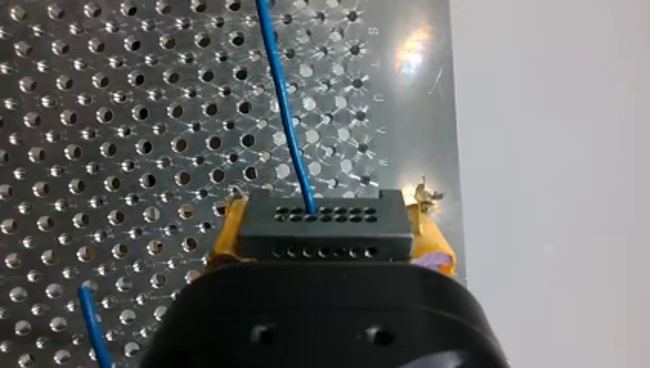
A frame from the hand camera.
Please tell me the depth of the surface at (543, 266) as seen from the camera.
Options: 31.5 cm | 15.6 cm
31.5 cm

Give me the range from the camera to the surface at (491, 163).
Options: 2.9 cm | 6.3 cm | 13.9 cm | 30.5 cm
30.5 cm

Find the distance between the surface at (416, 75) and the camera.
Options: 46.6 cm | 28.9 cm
28.9 cm

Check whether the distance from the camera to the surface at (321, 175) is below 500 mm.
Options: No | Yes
Yes

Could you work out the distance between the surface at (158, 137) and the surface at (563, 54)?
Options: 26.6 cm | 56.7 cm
26.6 cm

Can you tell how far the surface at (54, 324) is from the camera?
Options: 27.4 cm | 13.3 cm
27.4 cm

